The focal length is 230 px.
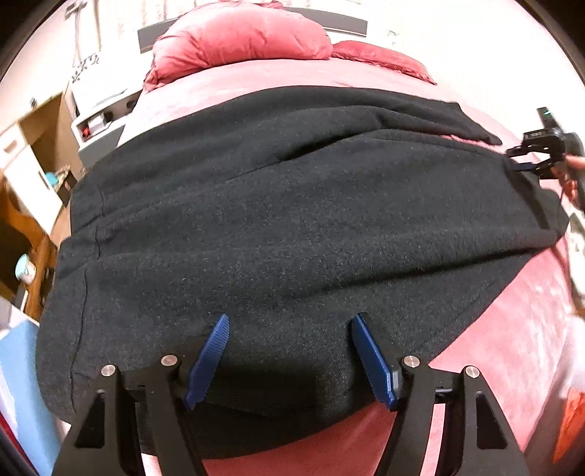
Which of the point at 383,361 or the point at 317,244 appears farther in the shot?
the point at 317,244

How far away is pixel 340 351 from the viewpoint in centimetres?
10.6

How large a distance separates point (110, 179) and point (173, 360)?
215mm

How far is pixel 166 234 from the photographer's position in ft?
0.461

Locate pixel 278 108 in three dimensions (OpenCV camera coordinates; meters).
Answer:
(-0.013, -0.163, 0.214)

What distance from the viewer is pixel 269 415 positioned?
0.304 ft

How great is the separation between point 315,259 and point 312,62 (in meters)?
0.941

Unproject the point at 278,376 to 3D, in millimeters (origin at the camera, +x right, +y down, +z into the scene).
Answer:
(-6, 61, 100)

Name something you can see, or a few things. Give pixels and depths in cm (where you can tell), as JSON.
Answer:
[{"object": "open cardboard box", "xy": [48, 136]}, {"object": "large black fleece garment", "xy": [293, 220], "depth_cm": 14.9}, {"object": "pink bed", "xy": [494, 348]}]

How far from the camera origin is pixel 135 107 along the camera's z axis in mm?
444

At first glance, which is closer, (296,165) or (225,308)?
(225,308)

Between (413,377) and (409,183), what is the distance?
170 millimetres

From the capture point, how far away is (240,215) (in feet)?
0.487

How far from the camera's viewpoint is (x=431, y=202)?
16.8 centimetres

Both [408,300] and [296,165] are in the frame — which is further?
[296,165]

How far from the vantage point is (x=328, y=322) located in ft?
0.378

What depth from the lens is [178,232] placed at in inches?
5.55

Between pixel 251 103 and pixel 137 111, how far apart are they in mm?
463
